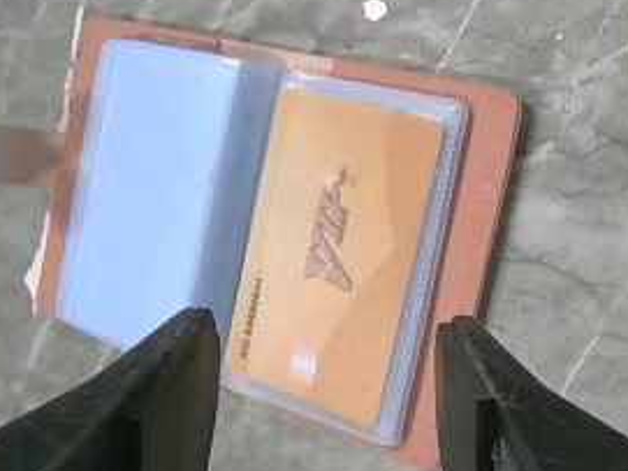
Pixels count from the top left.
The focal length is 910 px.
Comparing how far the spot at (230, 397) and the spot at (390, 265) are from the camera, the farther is the spot at (230, 397).
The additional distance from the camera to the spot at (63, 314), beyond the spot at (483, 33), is 3 in.
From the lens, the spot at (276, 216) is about 10 in away.
